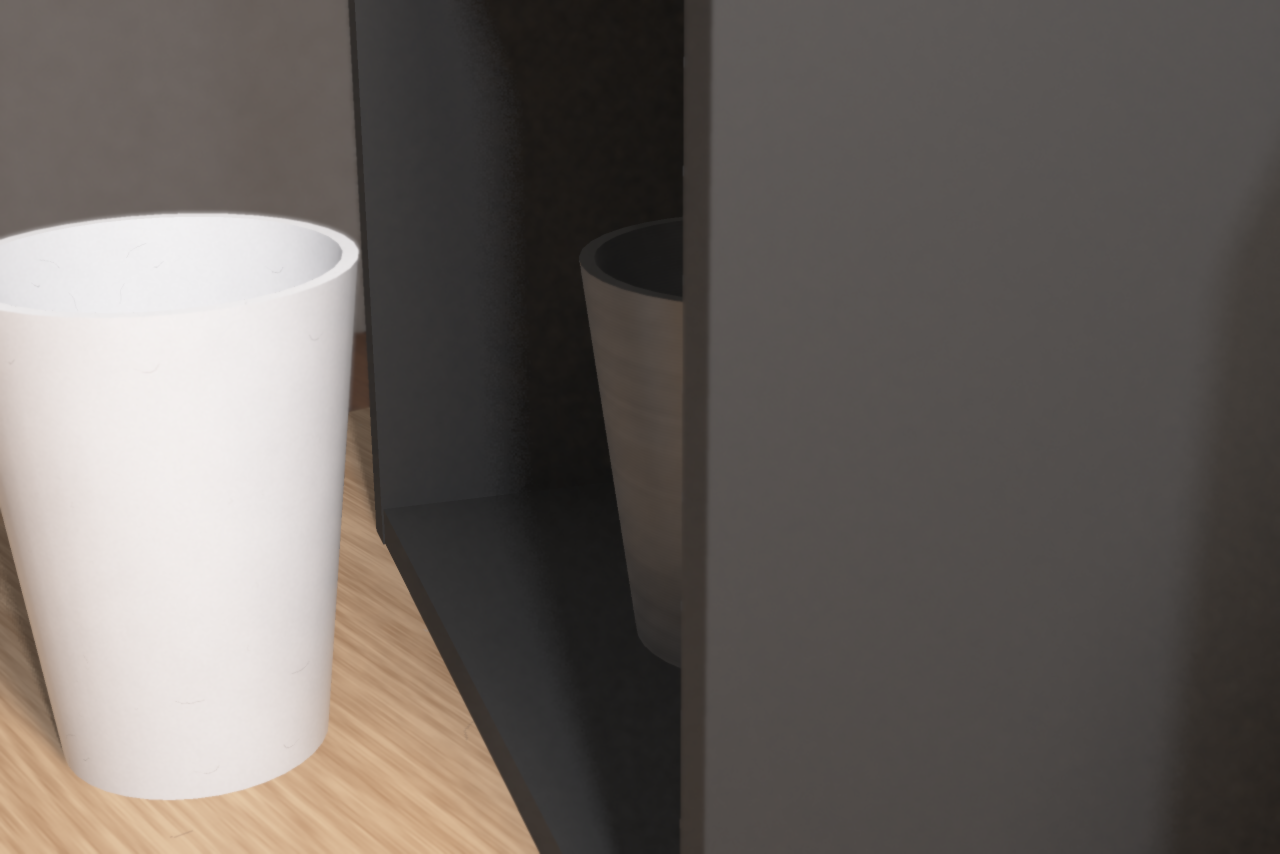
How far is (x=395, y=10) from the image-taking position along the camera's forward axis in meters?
0.437

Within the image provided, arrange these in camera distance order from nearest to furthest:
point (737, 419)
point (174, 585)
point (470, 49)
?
point (737, 419) → point (174, 585) → point (470, 49)

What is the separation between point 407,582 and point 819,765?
218 mm

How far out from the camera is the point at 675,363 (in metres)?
0.361

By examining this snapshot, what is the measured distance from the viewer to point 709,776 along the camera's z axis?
24.5 cm

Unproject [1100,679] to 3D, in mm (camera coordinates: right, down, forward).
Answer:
(62, 34, 259)

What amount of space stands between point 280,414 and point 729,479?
0.132m

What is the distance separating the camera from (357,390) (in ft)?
11.267

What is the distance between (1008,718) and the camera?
25.7 centimetres

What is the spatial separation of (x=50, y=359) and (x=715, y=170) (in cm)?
15.3

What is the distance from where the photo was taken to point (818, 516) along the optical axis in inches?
9.35

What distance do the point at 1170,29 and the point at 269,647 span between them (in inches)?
8.05

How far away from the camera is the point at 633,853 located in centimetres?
32.9

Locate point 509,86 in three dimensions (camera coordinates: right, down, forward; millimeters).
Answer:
(-31, -80, 451)

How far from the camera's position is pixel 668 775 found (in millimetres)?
353

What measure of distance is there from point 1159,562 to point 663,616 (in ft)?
0.496

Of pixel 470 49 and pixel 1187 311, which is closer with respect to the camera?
pixel 1187 311

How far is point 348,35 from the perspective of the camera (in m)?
3.570

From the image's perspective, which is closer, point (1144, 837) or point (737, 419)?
point (737, 419)

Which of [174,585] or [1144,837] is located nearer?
[1144,837]

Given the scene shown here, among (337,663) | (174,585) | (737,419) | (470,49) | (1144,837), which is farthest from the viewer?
(470,49)

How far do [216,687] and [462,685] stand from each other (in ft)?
0.201

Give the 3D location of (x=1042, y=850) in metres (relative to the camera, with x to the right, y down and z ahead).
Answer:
(0.056, 0.059, 0.266)
